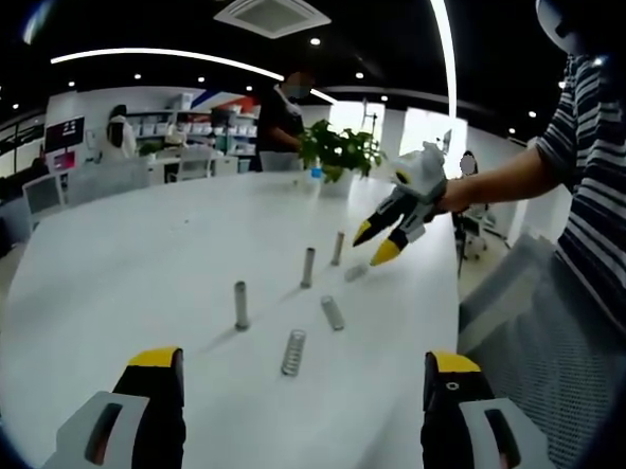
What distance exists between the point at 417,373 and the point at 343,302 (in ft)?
0.452

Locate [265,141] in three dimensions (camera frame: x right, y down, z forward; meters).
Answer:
(-0.319, -0.636, 1.407)

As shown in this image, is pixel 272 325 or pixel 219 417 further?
pixel 272 325

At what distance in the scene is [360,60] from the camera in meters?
3.193

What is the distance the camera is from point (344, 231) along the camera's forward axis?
0.548 meters

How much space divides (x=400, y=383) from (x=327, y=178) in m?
0.824

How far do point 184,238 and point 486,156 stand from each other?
5211 mm

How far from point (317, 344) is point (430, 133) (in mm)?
5193

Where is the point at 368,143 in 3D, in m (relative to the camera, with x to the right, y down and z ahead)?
(0.231, -0.384, 0.868)

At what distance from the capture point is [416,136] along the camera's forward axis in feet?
13.959

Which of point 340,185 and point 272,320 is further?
point 340,185

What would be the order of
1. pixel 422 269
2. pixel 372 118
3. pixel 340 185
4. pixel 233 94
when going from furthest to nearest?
pixel 233 94 → pixel 372 118 → pixel 340 185 → pixel 422 269

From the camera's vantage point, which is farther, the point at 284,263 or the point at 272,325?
the point at 284,263

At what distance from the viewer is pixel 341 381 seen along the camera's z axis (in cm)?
17.4

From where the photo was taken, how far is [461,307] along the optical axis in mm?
309

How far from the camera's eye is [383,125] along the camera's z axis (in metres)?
4.622

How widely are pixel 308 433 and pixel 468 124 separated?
212.58 inches

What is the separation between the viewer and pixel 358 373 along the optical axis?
184 mm

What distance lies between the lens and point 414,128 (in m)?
4.244

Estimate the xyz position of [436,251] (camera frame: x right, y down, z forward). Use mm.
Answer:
(321, 40, 516)

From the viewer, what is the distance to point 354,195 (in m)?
1.043

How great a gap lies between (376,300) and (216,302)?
21.7cm

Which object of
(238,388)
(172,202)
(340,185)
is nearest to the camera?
(238,388)
